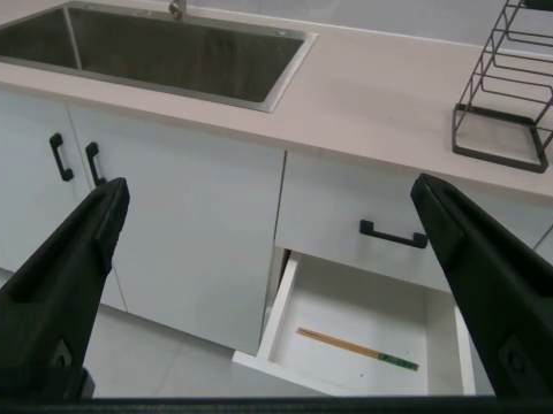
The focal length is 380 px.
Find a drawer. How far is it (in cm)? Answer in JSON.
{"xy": [394, 316], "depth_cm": 80.5}
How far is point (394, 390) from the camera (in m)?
0.682
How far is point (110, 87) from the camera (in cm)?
63.4
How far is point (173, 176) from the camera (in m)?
0.665
